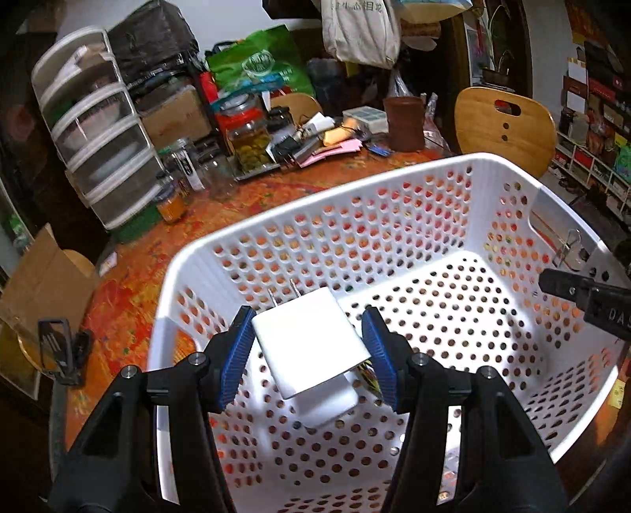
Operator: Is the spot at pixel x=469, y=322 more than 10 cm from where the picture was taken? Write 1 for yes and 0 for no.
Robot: 1
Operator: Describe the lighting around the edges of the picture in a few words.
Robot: Dim, with dark shadowy corners
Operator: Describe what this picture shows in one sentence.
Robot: A black gripper with two jaws holds a white plug-in charger over a perforated plastic basket on a cluttered table in a home.
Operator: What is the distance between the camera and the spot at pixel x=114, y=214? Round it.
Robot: 47 cm
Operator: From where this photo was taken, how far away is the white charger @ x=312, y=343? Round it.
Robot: 10 cm
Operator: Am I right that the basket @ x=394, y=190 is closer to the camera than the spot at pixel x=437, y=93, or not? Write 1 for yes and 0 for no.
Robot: 1
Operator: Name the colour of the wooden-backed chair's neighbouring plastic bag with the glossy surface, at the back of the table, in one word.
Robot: Green
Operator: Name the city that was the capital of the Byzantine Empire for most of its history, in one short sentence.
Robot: Constantinople was the capital of the Byzantine Empire for most of its history.
